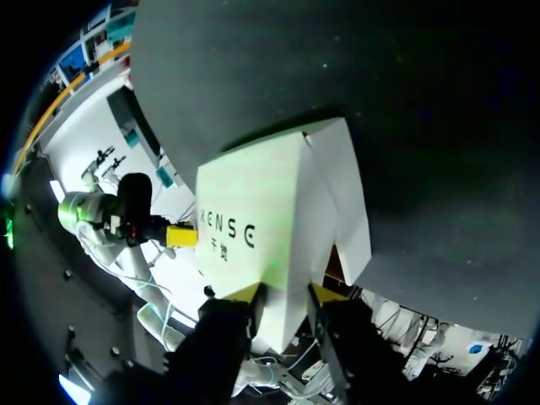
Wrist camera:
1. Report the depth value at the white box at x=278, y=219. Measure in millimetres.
94
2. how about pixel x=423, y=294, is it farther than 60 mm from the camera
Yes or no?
Yes.
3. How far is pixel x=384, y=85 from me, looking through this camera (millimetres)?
61
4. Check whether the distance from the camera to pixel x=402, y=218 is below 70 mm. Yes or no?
No.
